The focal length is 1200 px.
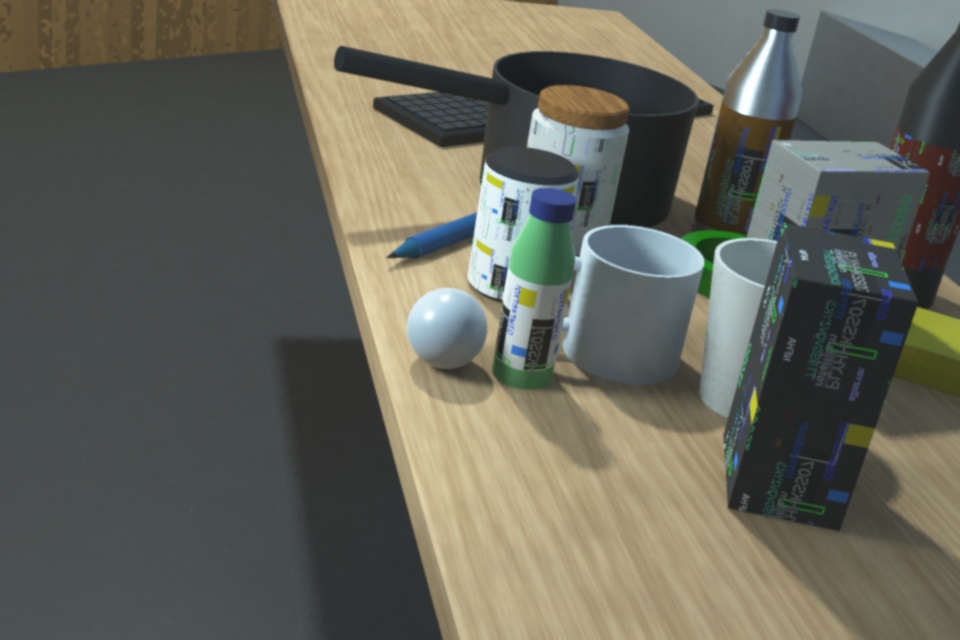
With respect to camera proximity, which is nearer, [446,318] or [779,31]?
[446,318]

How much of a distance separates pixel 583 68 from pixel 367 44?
1.457 feet

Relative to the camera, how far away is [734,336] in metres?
0.81

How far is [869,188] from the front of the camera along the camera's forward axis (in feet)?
2.93

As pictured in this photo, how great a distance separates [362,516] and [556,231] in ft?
3.30

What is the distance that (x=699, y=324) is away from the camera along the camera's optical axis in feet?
3.20

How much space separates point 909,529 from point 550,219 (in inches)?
11.84

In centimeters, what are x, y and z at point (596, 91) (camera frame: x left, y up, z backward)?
(-10.1, 19.8, -103.7)

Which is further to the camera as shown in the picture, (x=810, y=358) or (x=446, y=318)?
(x=446, y=318)

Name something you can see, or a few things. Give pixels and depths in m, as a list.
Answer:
- bottle [536, 293]: 0.807 m

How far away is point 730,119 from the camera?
1087 mm

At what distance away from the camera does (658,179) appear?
1124mm

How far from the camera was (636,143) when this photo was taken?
3.566 ft

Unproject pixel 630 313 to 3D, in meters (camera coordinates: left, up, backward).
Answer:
(-0.106, 0.005, -0.845)

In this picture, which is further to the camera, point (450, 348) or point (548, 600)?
point (450, 348)

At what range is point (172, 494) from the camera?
1698mm

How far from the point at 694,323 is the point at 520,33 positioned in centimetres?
90.9

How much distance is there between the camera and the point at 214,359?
2044 millimetres
